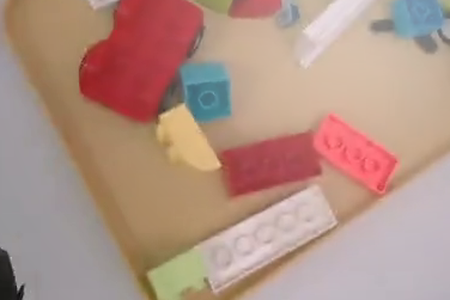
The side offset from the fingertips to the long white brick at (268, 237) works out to 1.7 centimeters right.
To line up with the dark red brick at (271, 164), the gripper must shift right.
